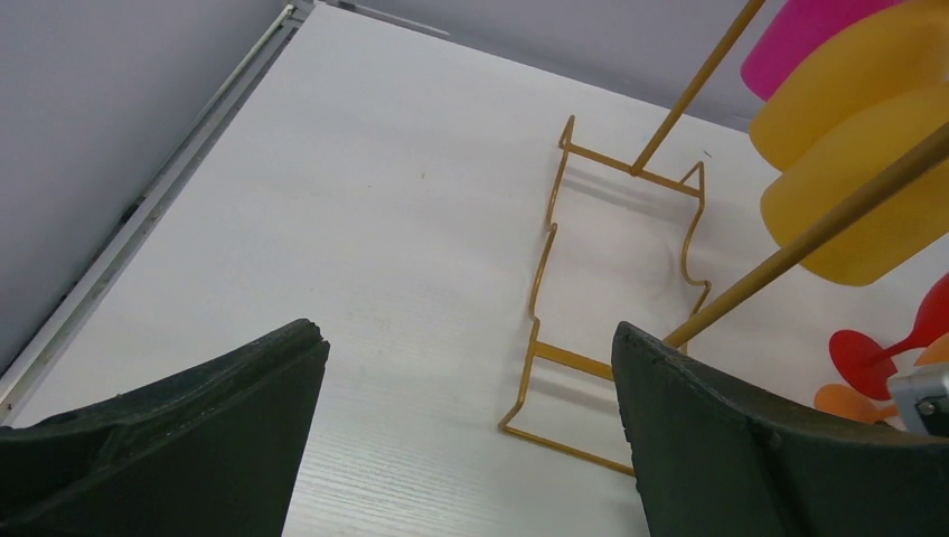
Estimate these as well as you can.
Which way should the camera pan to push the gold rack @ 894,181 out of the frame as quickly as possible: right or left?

left

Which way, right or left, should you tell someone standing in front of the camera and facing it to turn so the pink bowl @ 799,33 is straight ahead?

left

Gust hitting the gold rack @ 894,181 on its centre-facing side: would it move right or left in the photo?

right

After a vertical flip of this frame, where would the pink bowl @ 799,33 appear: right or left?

right

